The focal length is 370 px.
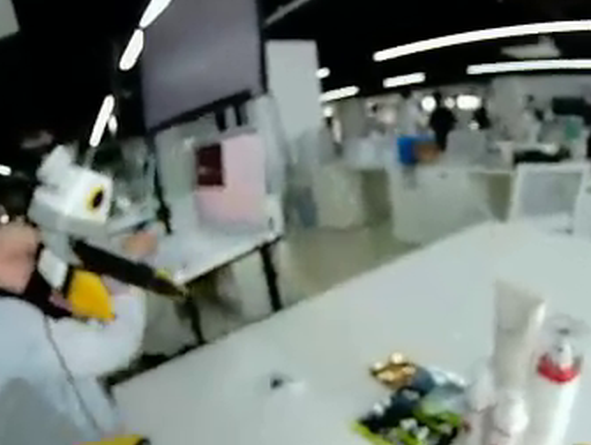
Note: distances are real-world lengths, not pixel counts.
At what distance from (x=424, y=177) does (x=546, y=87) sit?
309.6cm

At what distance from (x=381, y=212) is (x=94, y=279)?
3.905 metres

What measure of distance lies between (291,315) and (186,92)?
573 mm

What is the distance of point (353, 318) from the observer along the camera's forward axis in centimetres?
68.0

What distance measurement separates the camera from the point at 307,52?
16.178 ft

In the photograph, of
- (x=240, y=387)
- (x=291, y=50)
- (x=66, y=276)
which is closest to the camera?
(x=66, y=276)

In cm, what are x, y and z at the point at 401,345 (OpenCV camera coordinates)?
(16.7, 19.4, 55.7)

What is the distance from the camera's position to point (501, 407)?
0.836 feet

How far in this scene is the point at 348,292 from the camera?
79.8 centimetres

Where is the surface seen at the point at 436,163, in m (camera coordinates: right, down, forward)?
(1.182, -0.529, 3.016)

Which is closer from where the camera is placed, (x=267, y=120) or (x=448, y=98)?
(x=267, y=120)

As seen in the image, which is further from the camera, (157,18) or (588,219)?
(588,219)

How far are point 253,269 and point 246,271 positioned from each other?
48mm

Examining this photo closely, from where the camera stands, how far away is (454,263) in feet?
2.791

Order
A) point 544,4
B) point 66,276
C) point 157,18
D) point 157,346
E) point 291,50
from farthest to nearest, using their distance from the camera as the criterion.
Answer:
point 291,50 → point 544,4 → point 157,346 → point 157,18 → point 66,276

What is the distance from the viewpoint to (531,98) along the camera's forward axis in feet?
14.081

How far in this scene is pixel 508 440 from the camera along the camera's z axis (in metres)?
0.243

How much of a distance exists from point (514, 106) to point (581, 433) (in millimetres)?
5384

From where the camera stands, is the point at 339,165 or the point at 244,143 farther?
the point at 339,165

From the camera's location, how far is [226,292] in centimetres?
223.0

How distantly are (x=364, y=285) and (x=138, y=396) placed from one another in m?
0.531

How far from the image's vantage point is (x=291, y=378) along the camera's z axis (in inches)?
20.68

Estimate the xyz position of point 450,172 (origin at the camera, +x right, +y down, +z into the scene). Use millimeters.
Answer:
(1157, -406, 2655)
